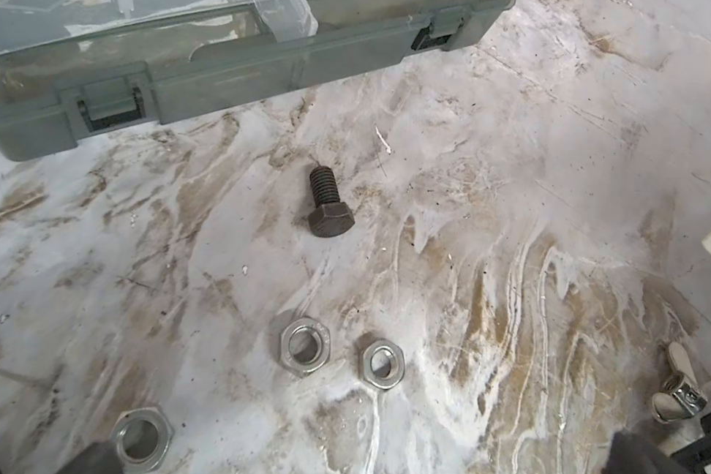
### Left or right: which way must the jaws travel to line up with the organizer box near column 205, row 85?
left

### For the organizer box near column 205, row 85, give the up-or-down offset from the gripper's boresight in the wrist image. Answer in centimetres.
up: 1.9

### How far forward is the organizer box near column 205, row 85, measured from the fingertips along where the gripper points, in centimetres? Number only.
17.4

